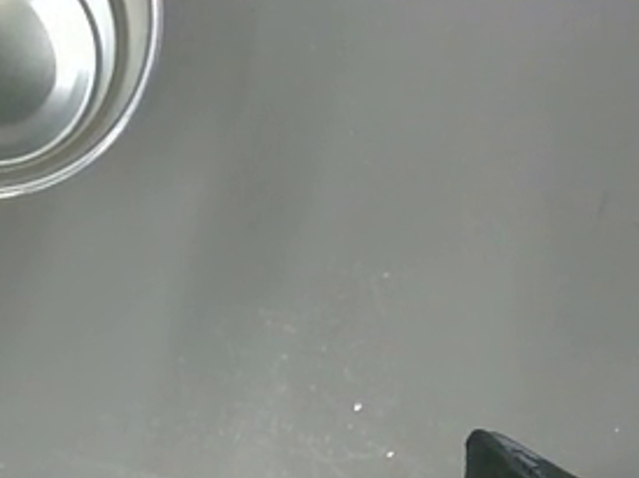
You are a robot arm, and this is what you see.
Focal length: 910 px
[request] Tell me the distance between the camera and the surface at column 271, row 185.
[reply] 294 millimeters.
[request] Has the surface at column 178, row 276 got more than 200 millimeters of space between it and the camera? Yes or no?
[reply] Yes.
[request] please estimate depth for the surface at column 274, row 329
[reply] 298 millimeters.
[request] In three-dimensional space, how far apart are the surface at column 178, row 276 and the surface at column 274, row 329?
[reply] 36 millimeters.
